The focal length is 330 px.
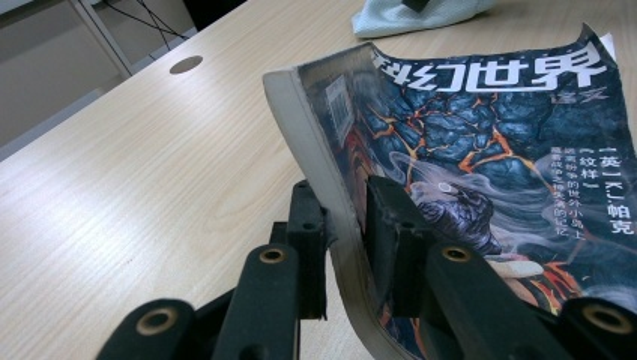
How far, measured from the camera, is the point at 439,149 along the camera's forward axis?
223 mm

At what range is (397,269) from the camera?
77mm

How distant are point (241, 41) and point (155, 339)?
18.67 inches

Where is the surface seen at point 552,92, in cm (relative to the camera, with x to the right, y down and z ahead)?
(16.8, -6.3, 23.2)

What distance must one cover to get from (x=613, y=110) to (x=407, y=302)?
0.733 feet

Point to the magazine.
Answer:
(487, 150)

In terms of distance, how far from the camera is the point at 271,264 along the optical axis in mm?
68

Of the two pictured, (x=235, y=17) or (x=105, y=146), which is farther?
(x=235, y=17)

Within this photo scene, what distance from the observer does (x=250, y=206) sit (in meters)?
0.227

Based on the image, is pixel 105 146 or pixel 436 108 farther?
pixel 105 146

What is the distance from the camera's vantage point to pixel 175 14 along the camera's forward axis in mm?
1261

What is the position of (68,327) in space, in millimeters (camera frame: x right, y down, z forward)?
(-148, 87, 191)

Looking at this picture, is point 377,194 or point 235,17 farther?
point 235,17

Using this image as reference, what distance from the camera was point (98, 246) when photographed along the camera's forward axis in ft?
0.769

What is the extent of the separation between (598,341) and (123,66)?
4.634 ft

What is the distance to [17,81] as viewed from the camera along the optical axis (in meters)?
1.018

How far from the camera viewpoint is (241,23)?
1.703ft

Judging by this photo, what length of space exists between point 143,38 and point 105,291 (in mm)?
1294
